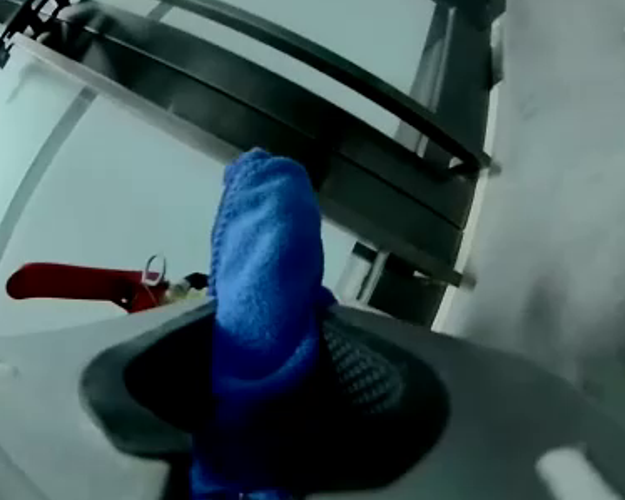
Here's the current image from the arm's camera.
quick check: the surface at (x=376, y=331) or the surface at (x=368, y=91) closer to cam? The surface at (x=376, y=331).
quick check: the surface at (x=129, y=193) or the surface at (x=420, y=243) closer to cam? The surface at (x=129, y=193).
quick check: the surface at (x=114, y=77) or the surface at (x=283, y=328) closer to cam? The surface at (x=283, y=328).
